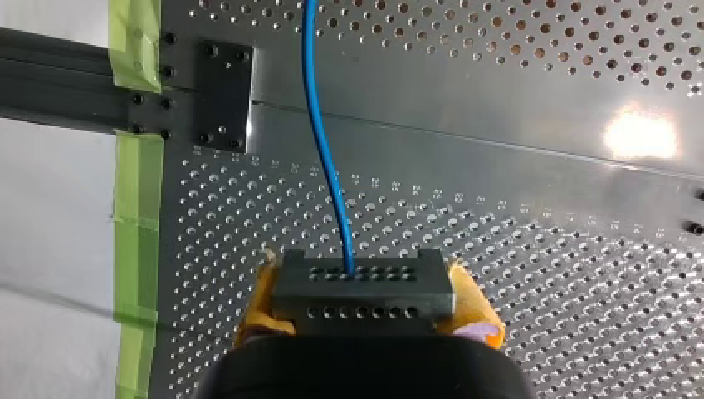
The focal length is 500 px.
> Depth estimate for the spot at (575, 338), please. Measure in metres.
~0.486 metres
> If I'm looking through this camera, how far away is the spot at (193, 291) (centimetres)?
~53.6 centimetres
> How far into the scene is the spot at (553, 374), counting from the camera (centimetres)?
~49.9 centimetres
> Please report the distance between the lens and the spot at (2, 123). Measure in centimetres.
~52.1 centimetres
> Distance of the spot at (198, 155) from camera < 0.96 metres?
Yes
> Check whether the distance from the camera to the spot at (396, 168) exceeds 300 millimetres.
Yes
